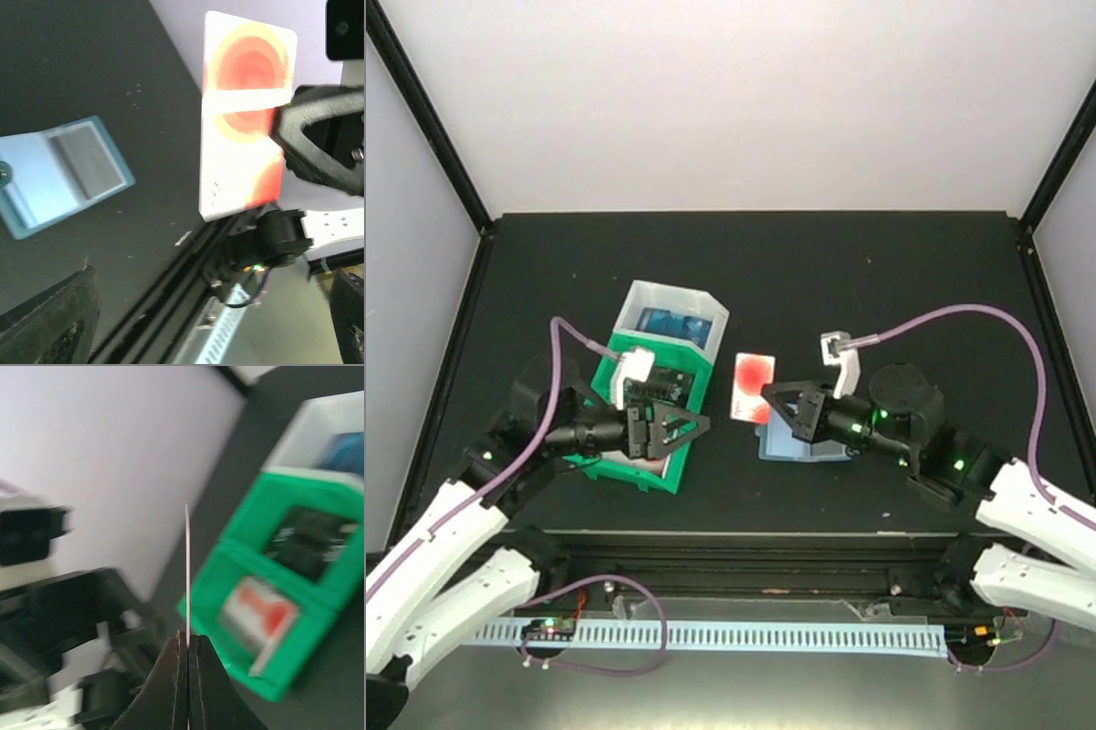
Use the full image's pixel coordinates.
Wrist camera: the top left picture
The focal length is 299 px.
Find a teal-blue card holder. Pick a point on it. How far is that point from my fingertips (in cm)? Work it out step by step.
Where the fingertips would meet: at (215, 287), depth ≈ 9.6 cm
Teal-blue card holder: at (54, 171), depth ≈ 33.0 cm
Forward = object depth − fingertip depth = 33.0 − 9.6 = 23.4 cm
Right of the fingertips ≈ -17.9 cm
Down from the fingertips ≈ -4.8 cm
Distance = √(forward² + right² + down²) = √(23.4² + (-17.9)² + (-4.8)²) = 29.8 cm
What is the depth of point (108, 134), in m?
0.43
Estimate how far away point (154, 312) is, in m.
0.38
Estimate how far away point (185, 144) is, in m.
0.58
